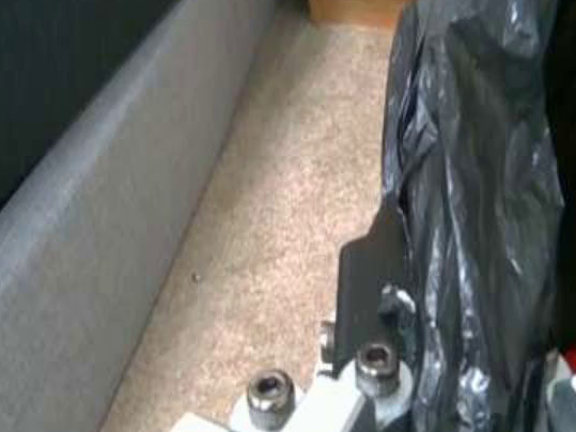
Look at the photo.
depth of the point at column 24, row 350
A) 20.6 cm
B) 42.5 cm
B
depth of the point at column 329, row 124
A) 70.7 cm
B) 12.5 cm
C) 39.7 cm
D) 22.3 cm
A
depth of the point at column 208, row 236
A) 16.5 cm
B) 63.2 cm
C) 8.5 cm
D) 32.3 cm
B
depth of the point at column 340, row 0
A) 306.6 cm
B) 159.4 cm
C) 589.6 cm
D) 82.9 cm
D
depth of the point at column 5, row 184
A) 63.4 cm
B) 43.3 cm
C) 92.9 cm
B
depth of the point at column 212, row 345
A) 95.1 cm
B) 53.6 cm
B
